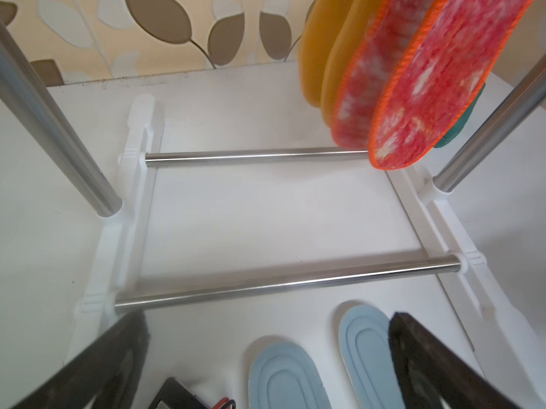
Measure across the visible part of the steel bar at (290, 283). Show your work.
Physical size ~ 34.0 cm
Edges: (114, 304), (460, 263)
Size in pixels = sqrt((460 - 114)**2 + (304 - 263)**2) = 348 px
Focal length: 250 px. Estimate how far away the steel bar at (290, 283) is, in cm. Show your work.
Distance = focal length * physical size / size in pixels = 250 * 34.0 / 348 = 24.4 cm
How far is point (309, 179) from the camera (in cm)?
35.8
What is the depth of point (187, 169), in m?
0.349
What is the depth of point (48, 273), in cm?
25.6
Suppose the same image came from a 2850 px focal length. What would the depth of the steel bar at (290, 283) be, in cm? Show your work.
Distance = focal length * physical size / size in pixels = 2850 * 34.0 / 348 = 278.4 cm
